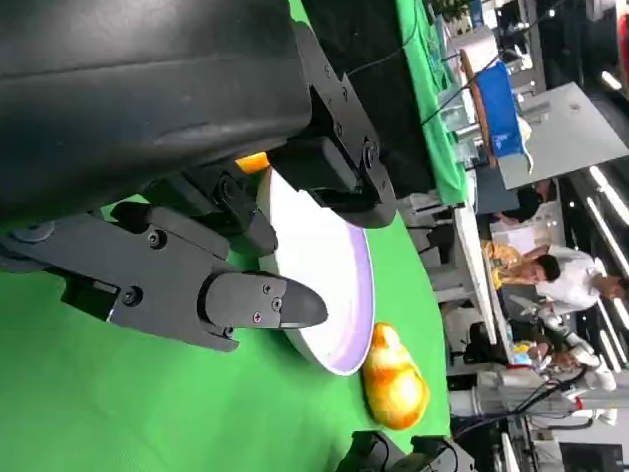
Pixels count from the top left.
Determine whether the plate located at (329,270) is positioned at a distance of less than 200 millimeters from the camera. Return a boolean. false
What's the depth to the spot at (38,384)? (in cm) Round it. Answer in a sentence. The distance from the camera to the spot at (38,384) is 14 centimeters.
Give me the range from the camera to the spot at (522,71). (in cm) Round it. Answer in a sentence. The camera sees the spot at (522,71) at a depth of 562 centimeters.
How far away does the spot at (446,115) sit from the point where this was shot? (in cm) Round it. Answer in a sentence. The spot at (446,115) is at a depth of 96 centimeters.
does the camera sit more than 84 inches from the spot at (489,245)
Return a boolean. true
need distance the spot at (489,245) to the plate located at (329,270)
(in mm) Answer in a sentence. The distance separating the spot at (489,245) and the plate located at (329,270) is roughly 2844 millimeters.
